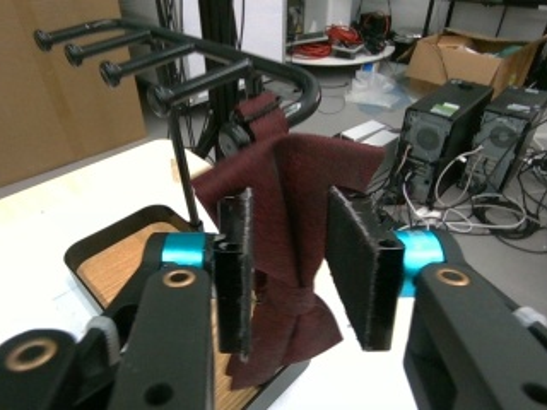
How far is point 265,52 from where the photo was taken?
2266 millimetres

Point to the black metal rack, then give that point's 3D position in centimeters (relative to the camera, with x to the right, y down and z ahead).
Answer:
(202, 84), at (-3.0, -5.1, 15.5)

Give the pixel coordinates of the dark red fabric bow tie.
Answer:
[293, 212]

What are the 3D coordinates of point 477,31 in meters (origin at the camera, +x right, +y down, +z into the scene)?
(1.455, -1.242, 2.721)

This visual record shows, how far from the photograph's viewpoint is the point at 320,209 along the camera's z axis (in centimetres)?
12.4

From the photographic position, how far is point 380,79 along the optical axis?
258.9 cm

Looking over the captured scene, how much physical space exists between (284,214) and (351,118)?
2123mm

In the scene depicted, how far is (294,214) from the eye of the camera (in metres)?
0.127

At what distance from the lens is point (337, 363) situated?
253mm

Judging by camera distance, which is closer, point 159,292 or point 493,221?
point 159,292

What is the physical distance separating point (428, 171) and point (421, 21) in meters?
2.036

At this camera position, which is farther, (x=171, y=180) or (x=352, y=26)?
(x=352, y=26)

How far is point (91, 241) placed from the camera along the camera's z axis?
1.028 feet

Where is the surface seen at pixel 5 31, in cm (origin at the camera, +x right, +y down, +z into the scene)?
(-101.8, -66.1, 134.6)

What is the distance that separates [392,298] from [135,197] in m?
0.376

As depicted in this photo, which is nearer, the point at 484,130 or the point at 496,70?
the point at 484,130

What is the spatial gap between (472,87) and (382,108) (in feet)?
2.602

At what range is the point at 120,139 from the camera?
1.869 metres

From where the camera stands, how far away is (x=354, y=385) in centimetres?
24.2
